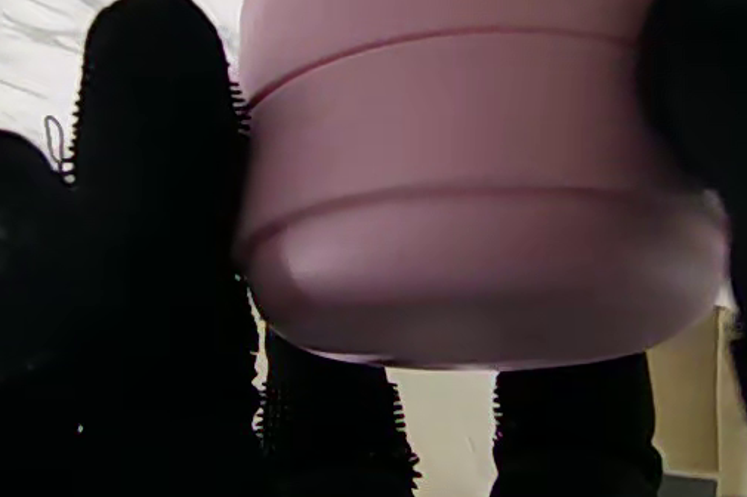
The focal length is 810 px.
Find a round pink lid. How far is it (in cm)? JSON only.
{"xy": [468, 129], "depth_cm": 8.3}
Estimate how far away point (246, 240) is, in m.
0.09
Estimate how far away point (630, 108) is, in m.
0.09
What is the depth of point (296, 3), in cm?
10.0
